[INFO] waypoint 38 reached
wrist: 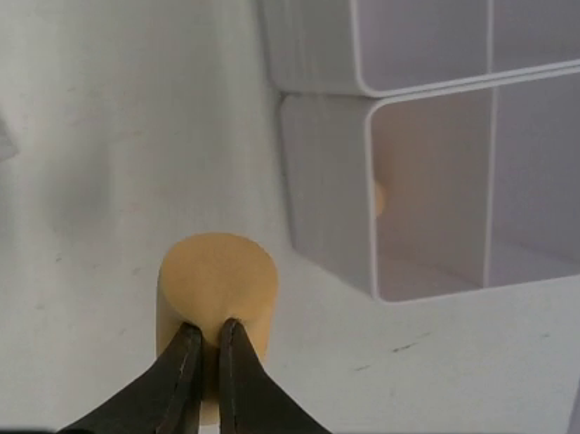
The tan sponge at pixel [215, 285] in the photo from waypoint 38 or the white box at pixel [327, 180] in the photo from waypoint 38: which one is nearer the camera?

the tan sponge

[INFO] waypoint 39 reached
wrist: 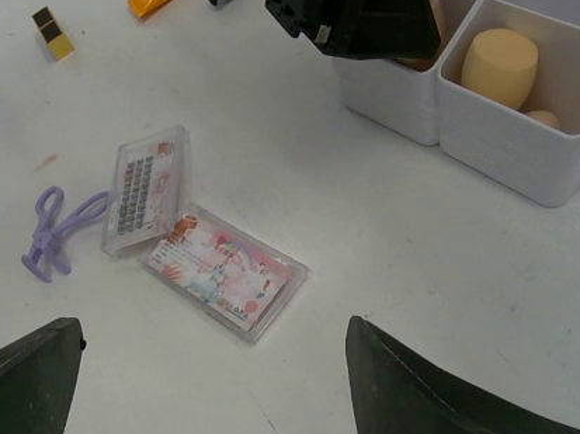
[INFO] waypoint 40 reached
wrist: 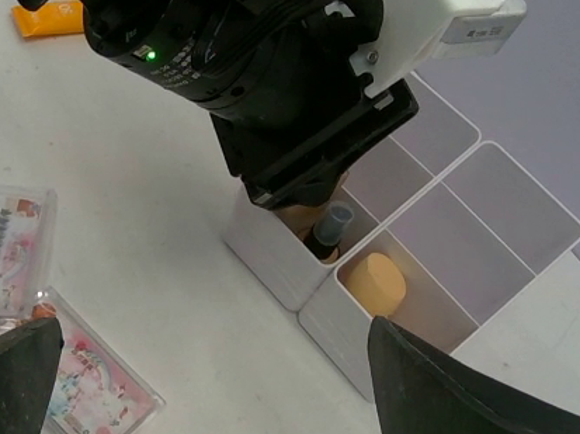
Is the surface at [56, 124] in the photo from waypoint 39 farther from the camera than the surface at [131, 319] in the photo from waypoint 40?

yes

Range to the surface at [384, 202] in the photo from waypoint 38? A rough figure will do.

~30 cm

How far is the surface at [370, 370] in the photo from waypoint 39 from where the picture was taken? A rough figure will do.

~13 cm

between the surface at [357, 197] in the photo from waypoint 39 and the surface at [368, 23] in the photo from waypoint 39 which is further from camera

the surface at [357, 197] in the photo from waypoint 39

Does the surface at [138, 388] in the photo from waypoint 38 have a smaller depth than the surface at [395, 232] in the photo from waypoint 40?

yes

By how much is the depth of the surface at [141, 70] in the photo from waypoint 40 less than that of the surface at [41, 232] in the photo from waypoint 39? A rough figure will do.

22 cm

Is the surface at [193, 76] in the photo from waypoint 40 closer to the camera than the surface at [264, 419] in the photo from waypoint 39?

yes

